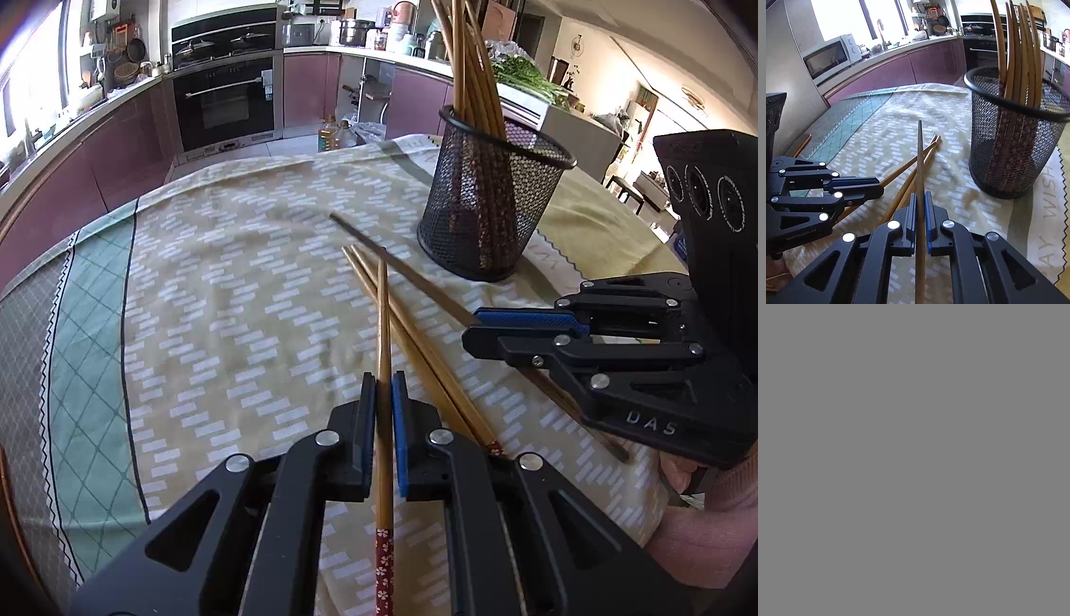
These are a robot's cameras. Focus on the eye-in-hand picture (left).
Question: Which one's nearer, the pale bamboo chopstick at <382, 331> or the point at <235, 238>?
Answer: the pale bamboo chopstick at <382, 331>

Question: Report the depth value at the point at <456, 225>.
Answer: 17.3 centimeters

Question: Camera distance of the patterned cloth at <227, 266>?
Answer: 17.2 centimeters

Question: Depth to the point at <574, 375>, please.
Answer: 8.8 centimeters

